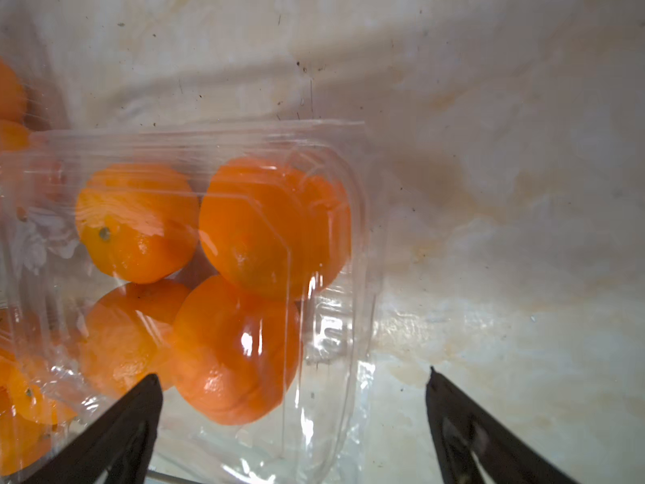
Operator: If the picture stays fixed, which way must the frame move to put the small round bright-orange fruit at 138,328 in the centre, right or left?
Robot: Left
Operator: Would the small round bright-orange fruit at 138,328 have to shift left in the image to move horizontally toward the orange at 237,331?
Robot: No
